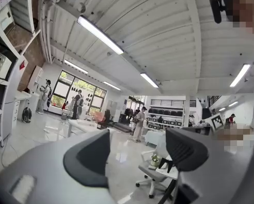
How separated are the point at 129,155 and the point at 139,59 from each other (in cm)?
297.5

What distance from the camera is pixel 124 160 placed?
1787 mm

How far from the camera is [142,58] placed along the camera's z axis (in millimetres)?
2160

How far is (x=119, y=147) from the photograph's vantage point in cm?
259.0

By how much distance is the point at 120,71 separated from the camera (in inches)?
133.48

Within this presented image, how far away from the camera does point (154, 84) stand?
2.93 meters

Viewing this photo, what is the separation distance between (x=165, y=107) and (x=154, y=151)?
9.283 ft

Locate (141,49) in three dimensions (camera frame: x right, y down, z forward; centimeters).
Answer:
(36.1, -144.8, 182.0)

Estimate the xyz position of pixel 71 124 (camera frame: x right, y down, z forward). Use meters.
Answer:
(-1.059, 0.443, 1.336)

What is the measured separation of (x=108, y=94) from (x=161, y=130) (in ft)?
12.71

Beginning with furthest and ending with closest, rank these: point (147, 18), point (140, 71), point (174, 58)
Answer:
point (140, 71), point (174, 58), point (147, 18)

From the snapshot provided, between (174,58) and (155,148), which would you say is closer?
(155,148)

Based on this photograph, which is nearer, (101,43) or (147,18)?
(147,18)

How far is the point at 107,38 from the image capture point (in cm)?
128.1

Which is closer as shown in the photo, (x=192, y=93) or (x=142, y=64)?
(x=142, y=64)

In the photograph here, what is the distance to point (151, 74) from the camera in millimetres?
2945

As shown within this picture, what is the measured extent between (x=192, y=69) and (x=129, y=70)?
241.6 cm

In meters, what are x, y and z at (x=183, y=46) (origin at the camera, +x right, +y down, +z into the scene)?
(1.349, -1.306, 1.264)

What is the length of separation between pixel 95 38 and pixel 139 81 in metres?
2.76

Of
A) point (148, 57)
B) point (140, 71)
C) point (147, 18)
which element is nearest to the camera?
point (147, 18)

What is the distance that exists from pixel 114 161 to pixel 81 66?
14.237 ft

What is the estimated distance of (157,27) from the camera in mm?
1060

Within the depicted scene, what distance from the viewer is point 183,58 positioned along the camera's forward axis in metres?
1.59
